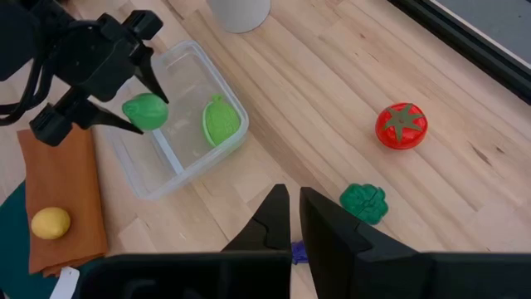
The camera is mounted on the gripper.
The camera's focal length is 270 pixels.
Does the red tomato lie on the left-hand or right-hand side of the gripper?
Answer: Right.
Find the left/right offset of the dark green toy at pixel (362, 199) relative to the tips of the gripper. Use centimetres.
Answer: Estimate: 9.2cm right.
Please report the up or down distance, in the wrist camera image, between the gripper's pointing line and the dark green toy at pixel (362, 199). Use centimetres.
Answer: Moving 9.0cm down aligns it.
